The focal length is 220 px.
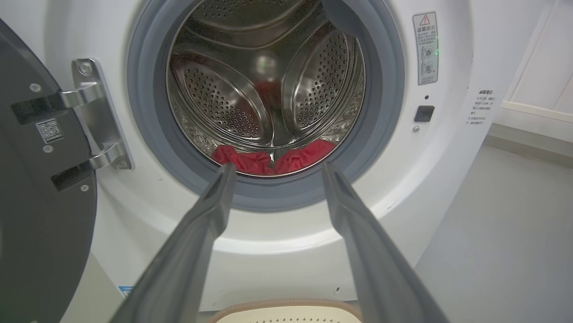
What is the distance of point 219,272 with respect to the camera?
41.7 centimetres

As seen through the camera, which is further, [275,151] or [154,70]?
[275,151]

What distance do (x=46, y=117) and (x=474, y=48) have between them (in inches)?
17.94

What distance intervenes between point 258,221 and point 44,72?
0.33 m

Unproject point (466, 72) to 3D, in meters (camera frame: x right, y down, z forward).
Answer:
(0.220, -0.101, 0.261)

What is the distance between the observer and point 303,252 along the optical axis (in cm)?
40.5

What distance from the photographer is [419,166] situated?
1.106 ft

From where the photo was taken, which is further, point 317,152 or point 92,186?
point 317,152

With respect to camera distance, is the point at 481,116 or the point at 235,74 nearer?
the point at 481,116

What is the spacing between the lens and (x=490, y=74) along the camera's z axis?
0.26 m

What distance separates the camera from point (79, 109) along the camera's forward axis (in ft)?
0.84

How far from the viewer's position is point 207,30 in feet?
1.81

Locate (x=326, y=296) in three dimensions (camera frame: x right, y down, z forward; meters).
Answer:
(0.094, 0.319, 0.499)

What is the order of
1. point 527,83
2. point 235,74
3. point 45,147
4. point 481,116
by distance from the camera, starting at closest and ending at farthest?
point 45,147 → point 481,116 → point 235,74 → point 527,83

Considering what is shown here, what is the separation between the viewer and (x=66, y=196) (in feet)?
0.76

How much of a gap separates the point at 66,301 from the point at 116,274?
163 mm

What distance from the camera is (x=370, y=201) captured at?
37.9 cm

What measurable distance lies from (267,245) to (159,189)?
0.674 ft

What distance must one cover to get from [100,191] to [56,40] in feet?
0.63

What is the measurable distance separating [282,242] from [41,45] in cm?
41.3

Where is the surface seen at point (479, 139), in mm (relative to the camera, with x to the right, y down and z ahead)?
(277, -24, 308)

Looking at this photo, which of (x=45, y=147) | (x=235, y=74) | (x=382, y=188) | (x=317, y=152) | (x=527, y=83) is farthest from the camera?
(x=527, y=83)

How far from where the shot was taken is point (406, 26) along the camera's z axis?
0.25m
